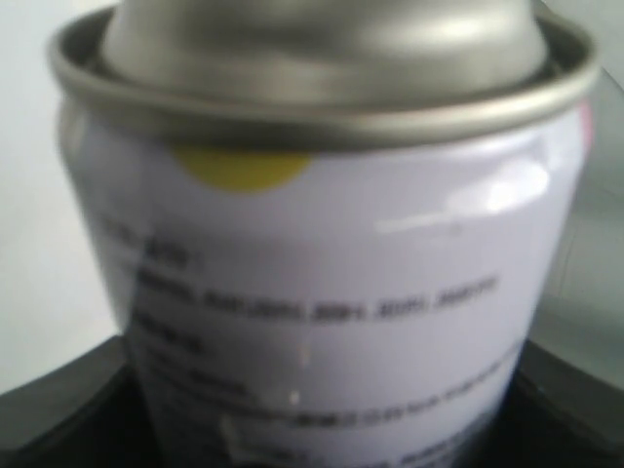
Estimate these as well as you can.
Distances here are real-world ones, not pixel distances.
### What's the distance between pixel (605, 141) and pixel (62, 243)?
66.3 centimetres.

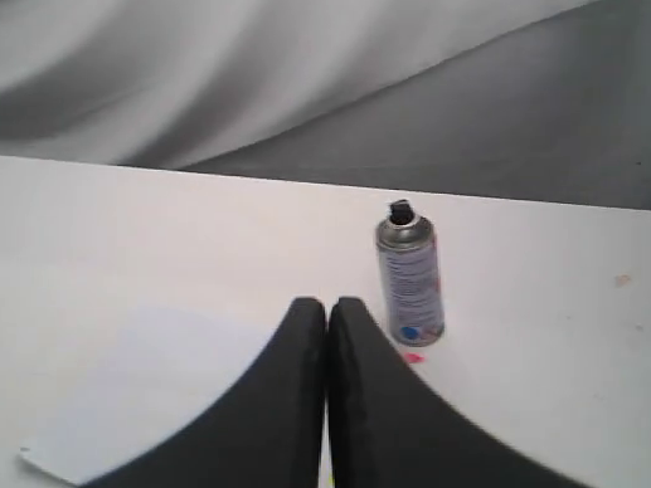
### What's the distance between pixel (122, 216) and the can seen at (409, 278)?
52.4 centimetres.

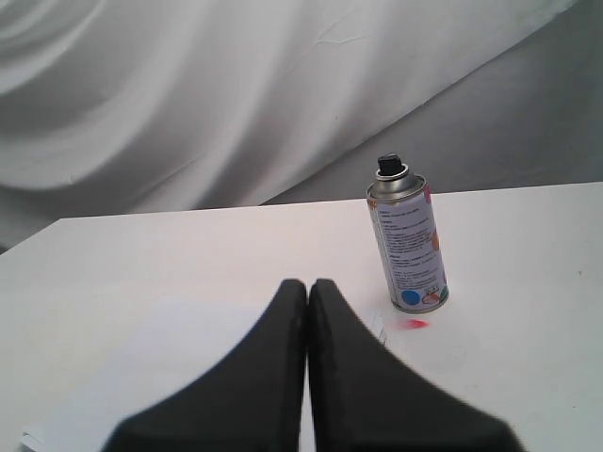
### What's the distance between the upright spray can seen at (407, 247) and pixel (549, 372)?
15.2 centimetres.

